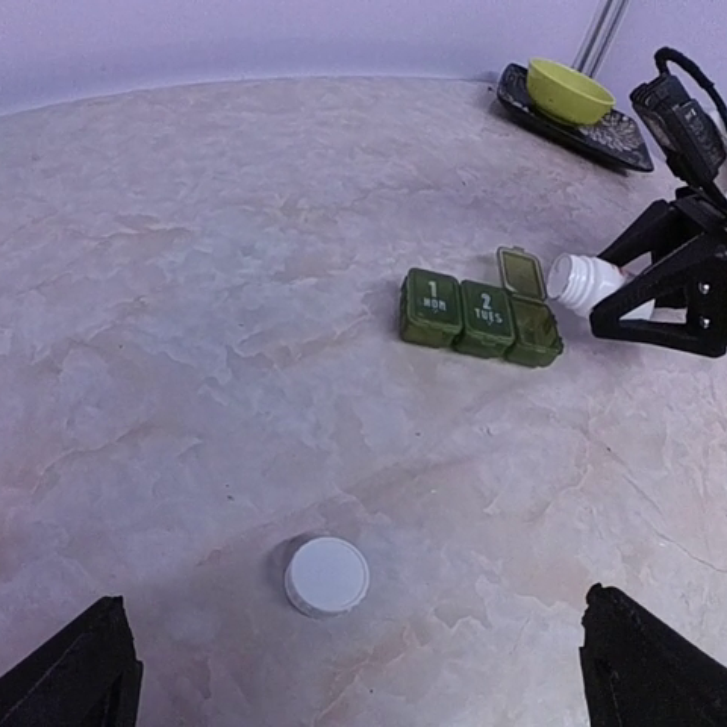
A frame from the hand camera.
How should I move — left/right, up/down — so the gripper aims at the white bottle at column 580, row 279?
right: 4.6 inches and up: 0.6 inches

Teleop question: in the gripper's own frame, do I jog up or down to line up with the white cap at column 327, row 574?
down

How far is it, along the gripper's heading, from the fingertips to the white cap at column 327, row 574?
2.7 inches

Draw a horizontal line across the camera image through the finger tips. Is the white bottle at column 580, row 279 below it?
no

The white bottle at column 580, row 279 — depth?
9.9 inches

